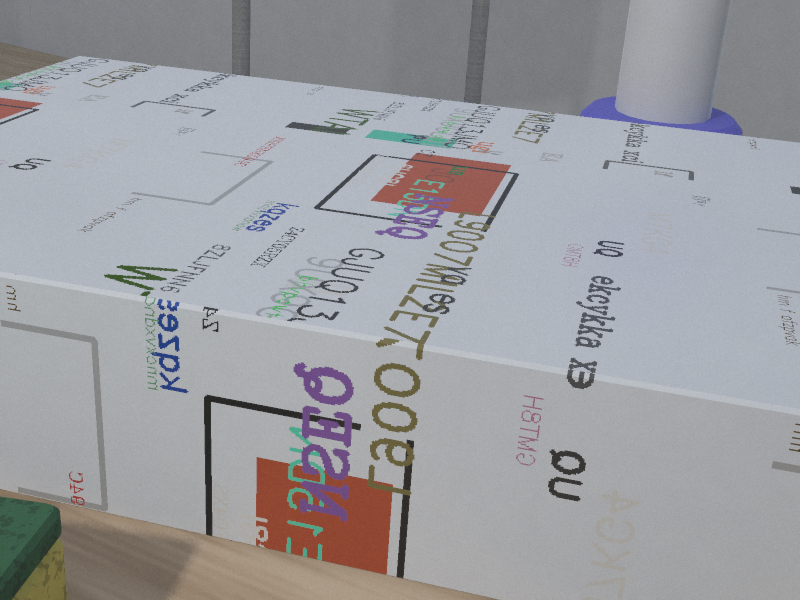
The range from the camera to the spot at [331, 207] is 0.252 meters.
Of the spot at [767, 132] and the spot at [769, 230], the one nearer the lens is the spot at [769, 230].
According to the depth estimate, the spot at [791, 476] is 0.177 meters from the camera.
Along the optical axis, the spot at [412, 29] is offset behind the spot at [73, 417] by 2.941 meters.
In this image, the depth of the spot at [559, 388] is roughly 0.182 meters.
